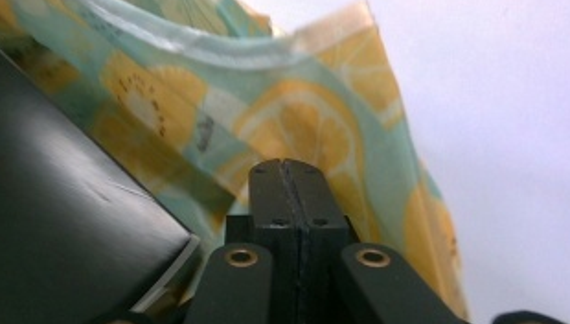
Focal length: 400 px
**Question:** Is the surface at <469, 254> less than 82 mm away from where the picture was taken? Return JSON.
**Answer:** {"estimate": false}

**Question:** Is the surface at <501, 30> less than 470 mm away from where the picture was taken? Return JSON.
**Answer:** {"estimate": true}

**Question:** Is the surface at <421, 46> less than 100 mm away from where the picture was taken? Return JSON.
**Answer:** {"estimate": false}

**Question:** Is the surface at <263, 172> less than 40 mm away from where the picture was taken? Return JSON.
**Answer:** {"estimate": false}

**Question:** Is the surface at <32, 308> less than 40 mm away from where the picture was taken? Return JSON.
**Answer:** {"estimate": false}

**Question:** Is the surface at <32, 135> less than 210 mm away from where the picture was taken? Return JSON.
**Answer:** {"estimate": true}

